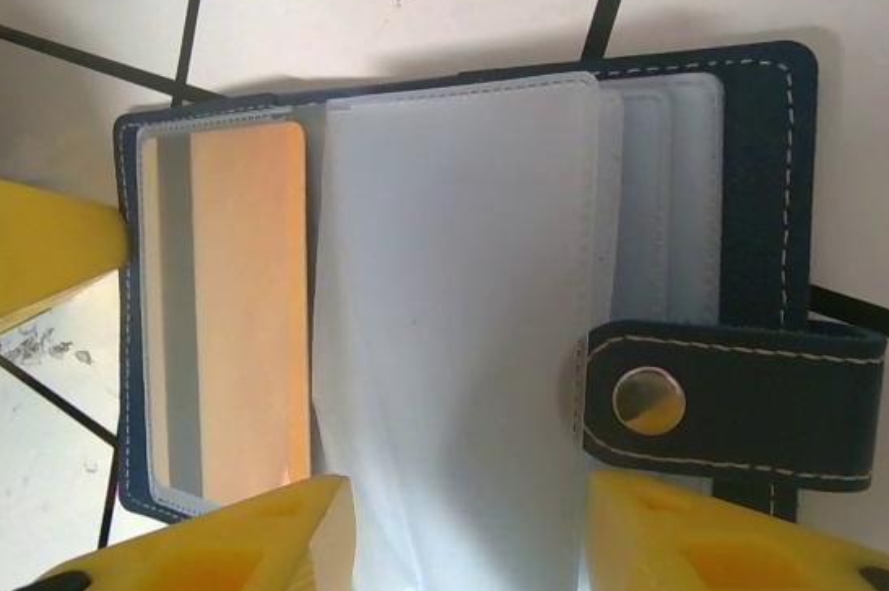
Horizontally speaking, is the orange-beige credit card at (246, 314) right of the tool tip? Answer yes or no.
No.
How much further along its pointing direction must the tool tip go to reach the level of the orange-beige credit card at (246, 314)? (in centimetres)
~5.1 cm.
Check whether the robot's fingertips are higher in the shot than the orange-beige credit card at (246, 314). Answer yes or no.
No.
